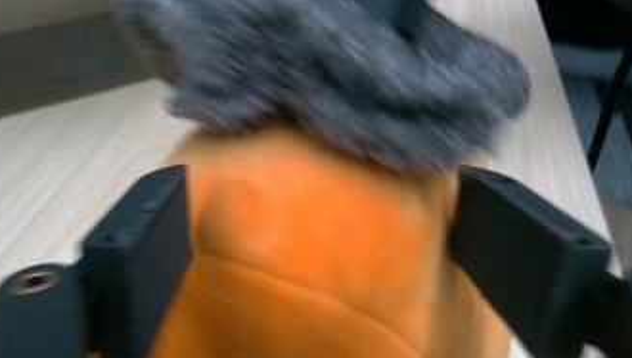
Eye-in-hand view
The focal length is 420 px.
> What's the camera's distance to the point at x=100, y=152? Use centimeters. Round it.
Around 25 centimeters.
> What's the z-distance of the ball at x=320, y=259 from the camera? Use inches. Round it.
Around 4 inches.
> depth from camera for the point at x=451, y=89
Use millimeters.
Around 106 millimeters.
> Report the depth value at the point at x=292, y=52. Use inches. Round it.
Around 4 inches.
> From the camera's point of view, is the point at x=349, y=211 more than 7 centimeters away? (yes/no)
Yes.
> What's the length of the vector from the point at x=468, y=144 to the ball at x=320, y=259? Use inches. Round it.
Around 2 inches.
